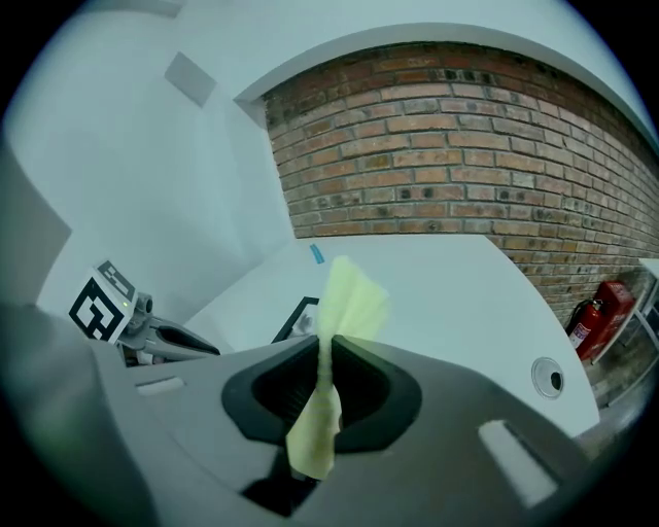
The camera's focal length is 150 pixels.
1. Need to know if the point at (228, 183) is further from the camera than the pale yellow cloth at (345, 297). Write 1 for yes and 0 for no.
1
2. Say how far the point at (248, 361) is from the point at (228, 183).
roughly 58.0 centimetres
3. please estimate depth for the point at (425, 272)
roughly 32.1 centimetres
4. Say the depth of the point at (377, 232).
roughly 58.6 centimetres
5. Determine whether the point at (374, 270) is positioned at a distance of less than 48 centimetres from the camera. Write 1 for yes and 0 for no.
1
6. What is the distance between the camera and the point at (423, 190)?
roughly 45.1 centimetres
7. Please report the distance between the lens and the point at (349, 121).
roughly 42.7 centimetres
